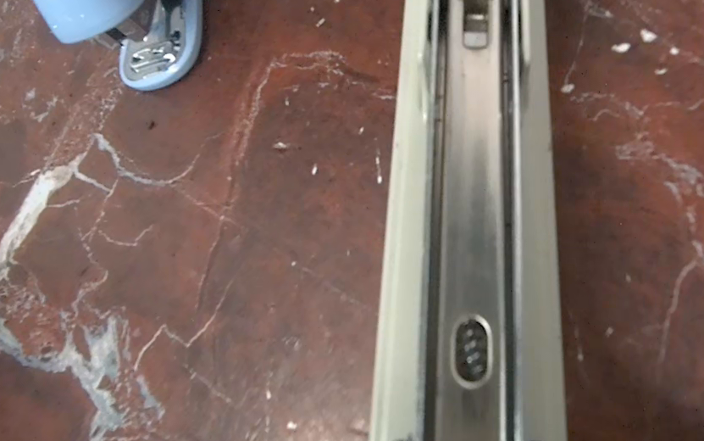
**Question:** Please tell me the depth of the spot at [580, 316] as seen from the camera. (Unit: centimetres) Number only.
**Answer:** 11.0

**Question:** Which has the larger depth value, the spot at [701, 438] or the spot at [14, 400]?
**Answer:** spot at [14, 400]

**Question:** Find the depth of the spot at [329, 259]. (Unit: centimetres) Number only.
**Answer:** 14.2

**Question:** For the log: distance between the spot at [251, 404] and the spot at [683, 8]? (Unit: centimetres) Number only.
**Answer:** 12.9

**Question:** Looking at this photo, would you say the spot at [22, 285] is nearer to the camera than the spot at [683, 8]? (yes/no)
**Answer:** no

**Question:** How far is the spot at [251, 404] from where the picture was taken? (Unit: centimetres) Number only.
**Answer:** 14.5

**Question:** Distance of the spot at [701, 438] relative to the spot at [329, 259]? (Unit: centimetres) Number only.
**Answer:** 8.5

